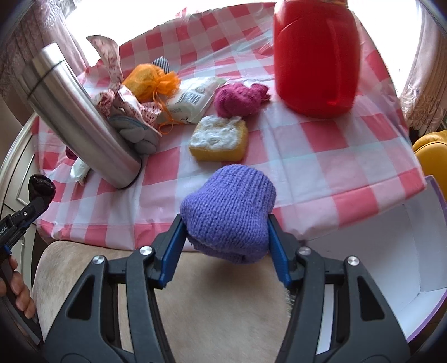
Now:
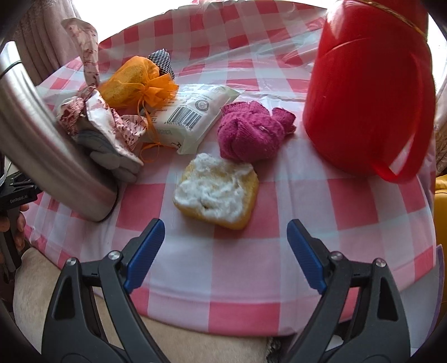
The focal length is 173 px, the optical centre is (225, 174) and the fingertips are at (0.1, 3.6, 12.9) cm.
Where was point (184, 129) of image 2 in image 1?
[190, 104]
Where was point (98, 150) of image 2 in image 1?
[126, 127]
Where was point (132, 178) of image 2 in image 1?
[153, 148]
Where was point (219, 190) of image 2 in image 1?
[220, 131]
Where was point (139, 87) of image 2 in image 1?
[151, 84]
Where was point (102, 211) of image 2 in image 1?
[130, 178]
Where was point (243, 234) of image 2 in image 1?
[242, 163]
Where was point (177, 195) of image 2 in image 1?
[192, 142]
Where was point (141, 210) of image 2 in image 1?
[162, 168]
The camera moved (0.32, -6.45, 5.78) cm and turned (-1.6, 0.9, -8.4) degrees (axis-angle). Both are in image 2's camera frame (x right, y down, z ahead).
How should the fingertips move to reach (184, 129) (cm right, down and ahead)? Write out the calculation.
In image 1: (190, 104)
Lens distortion: too large to triangulate
Depth ≈ 16.0 cm
Right of the camera ≈ -4.0 cm
Down from the camera ≈ -4.4 cm
From the fingertips = (right, down, depth) − fingertips = (-4.0, -4.4, 16.0) − (0.1, 3.6, 12.9) = (-4.1, -8.0, 3.1) cm
Between the fingers? no
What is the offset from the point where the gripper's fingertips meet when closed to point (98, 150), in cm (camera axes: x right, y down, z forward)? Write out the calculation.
In image 1: (126, 127)
Lens distortion: too large to triangulate
Depth ≈ 14.0 cm
Right of the camera ≈ -13.0 cm
Down from the camera ≈ -2.4 cm
From the fingertips = (right, down, depth) − fingertips = (-13.0, -2.4, 14.0) − (0.1, 3.6, 12.9) = (-13.1, -6.0, 1.1) cm
Between the fingers? no
